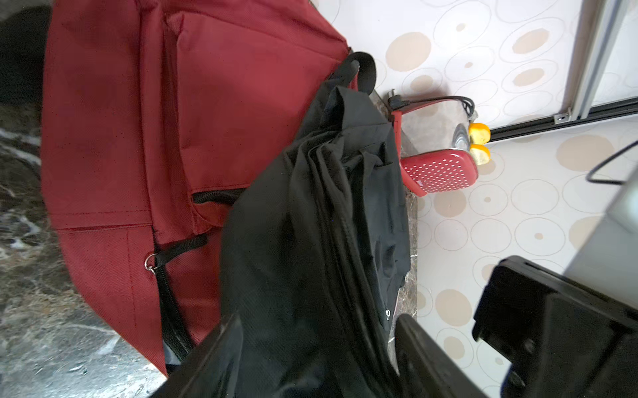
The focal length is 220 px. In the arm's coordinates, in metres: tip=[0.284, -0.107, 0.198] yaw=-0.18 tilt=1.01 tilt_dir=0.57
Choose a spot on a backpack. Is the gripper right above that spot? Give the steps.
Backpack: at (182, 86)
Going straight down, the gripper lands at: (180, 277)
Offset right in the image ≈ -0.018 m
Offset up in the image ≈ 0.155 m
Image right, in the arm's axes = (cos(yaw), sin(yaw)) = (cos(-0.18), sin(-0.18)) = (0.984, -0.179)
Image up, in the arm's axes = (-sin(yaw), cos(yaw)) = (0.179, 0.984)
Move = offset right × image right + offset up × image up = -0.018 × (0.984, -0.179) + 0.155 × (0.179, 0.984) = (0.010, 0.156) m
Goal = tip + move = (0.284, -0.107) + (0.010, 0.156) = (0.294, 0.049) m
Length of the move = √(0.010² + 0.156²) = 0.156 m
Lined up (within 0.02 m)? 0.156 ≥ 0.02, so no
